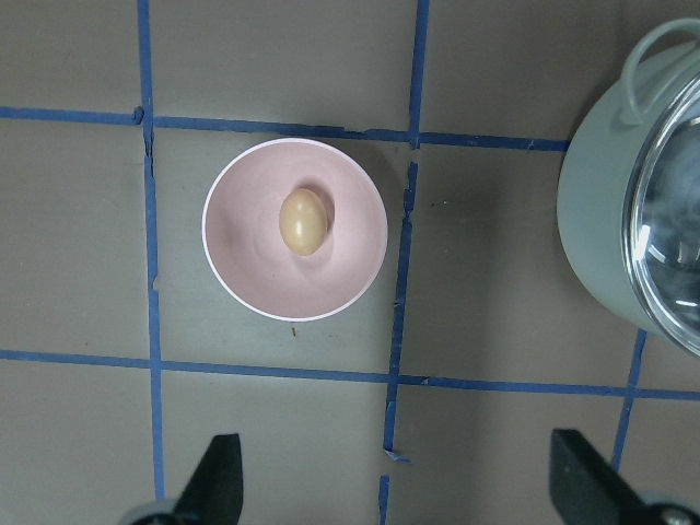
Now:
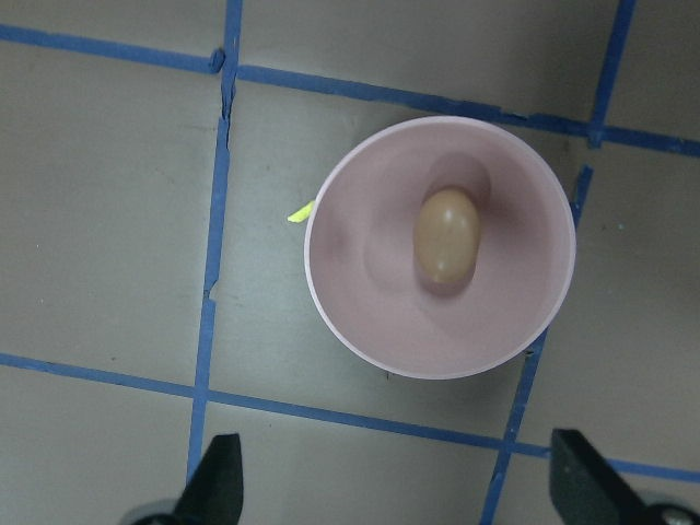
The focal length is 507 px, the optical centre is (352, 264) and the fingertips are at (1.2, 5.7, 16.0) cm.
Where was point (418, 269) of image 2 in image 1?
[288, 246]
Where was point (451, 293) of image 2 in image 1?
[315, 260]
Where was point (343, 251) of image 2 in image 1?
[238, 240]
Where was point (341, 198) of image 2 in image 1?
[229, 202]
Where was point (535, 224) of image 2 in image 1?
[361, 206]
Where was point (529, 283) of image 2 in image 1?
[364, 246]
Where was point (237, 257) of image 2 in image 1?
[170, 255]
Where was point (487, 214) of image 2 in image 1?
[330, 203]
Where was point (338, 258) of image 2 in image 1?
[234, 246]
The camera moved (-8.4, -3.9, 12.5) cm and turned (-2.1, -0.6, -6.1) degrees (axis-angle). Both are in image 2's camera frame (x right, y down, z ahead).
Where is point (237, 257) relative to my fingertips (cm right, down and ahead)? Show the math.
In image 1: (170, 255)
Lens distortion: small
Without the rotation = (170, 255) rotated by (2.1, 0.6, 6.1) degrees = (179, 218)
Shift in x = 179 - 237 = -58 px
Pixels from centre = 179 - 352 = -173 px
Depth = (focal length * move right - pixels from centre * move ahead) / shift = (507 * (-8.4) - (-173) * 12.5) / (-58) = (-4258.8 - (-2162.5)) / (-58) = -2096.3 / (-58) = 36.1 cm
Right of the camera = (x - centre x) * depth / focal length = (237 - 352) * 36.1 / 507 = -8.2 cm
Down from the camera = (y - centre y) * depth / focal length = (257 - 264) * 36.1 / 507 = -0.5 cm
Offset = (right, down, depth) - fingertips = (-8.2, -0.5, 36.1) - (1.2, 5.7, 16.0) = (-9.4, -6.2, 20.1) cm
If I closed now, would that point be between the fingertips? no
